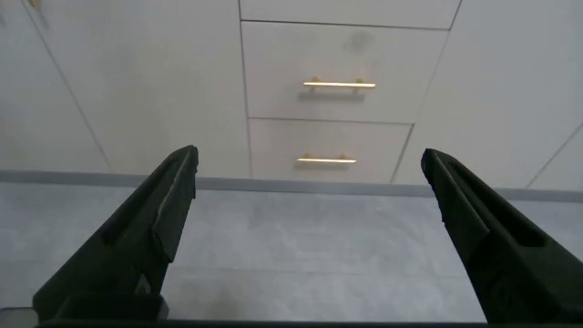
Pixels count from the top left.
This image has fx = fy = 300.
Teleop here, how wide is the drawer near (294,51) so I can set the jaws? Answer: 20.6 centimetres or so.
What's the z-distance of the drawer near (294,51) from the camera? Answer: The drawer near (294,51) sits about 59.6 centimetres away.
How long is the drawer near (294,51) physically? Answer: It's about 39.2 centimetres long.
